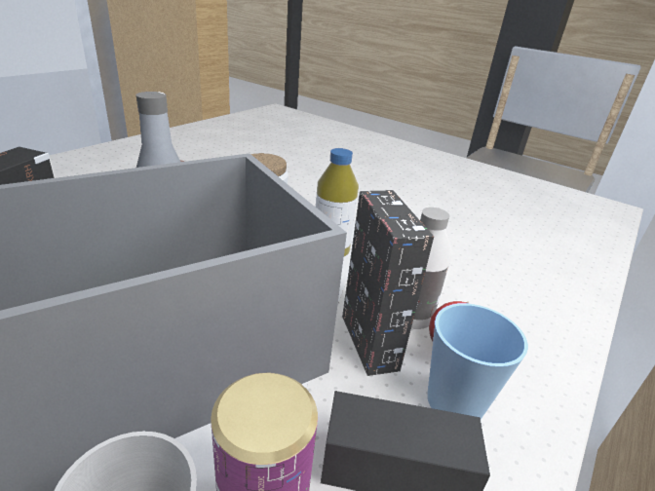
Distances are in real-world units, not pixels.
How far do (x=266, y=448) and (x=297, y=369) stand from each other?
7.06 inches

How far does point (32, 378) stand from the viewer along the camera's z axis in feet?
0.917

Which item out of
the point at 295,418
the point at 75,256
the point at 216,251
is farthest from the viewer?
the point at 216,251

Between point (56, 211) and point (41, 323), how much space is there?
19.3 cm

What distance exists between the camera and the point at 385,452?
1.085 feet

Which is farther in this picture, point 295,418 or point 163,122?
point 163,122

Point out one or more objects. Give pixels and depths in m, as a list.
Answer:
- block (402,447): 0.336 m
- box (384,279): 0.402 m
- cup (468,375): 0.377 m
- bottle (339,192): 0.591 m

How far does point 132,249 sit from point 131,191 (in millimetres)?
70

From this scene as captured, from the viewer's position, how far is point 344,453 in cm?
33.6

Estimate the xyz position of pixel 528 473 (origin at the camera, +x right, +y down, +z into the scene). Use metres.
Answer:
(0.175, 0.199, 0.387)

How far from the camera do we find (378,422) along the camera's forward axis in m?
0.353

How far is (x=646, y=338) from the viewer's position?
1.610 metres

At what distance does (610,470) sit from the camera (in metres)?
0.992

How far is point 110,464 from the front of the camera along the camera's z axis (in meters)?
0.277

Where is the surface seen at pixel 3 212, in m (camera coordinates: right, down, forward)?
(-0.295, -0.030, 0.394)

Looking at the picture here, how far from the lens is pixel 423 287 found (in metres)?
0.502

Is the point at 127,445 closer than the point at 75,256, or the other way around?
the point at 127,445

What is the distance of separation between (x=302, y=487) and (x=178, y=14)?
1789 millimetres
